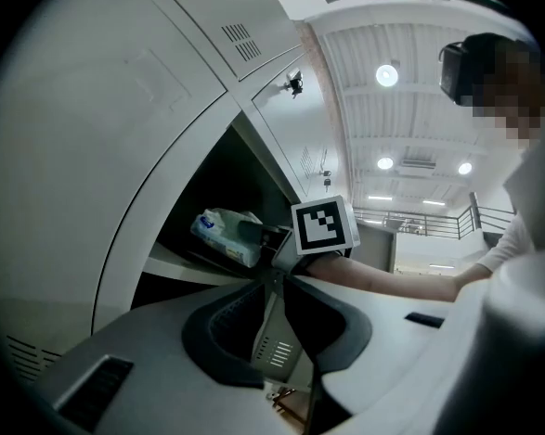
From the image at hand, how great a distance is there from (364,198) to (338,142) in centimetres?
344.4

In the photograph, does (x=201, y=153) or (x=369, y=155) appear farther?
(x=369, y=155)

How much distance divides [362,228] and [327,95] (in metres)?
2.72

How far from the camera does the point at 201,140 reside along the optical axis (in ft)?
0.39

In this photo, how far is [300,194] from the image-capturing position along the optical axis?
1.069 ft

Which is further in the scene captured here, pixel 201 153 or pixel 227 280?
pixel 227 280

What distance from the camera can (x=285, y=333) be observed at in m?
0.25

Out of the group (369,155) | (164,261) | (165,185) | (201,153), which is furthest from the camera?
(369,155)

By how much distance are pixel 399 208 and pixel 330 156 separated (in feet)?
19.31

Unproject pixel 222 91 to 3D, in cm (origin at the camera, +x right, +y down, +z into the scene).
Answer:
(-5.8, -14.5, 12.1)

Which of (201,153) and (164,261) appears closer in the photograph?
(201,153)

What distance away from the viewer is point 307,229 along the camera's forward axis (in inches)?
6.46

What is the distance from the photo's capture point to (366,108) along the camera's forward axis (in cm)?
262.9

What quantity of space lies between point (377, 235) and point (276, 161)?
297mm

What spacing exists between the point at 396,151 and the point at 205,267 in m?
5.27

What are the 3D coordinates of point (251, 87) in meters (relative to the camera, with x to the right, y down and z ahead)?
(-0.030, -0.185, 0.153)

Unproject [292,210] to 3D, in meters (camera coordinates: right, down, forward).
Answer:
(0.026, -0.009, 0.177)

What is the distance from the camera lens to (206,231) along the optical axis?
237 mm

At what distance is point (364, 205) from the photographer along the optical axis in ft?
16.61

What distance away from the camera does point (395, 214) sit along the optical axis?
4.11 meters

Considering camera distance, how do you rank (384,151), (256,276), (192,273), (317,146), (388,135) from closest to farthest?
(192,273) < (256,276) < (317,146) < (388,135) < (384,151)

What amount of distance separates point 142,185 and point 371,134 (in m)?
5.05

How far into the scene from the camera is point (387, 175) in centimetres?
396.6
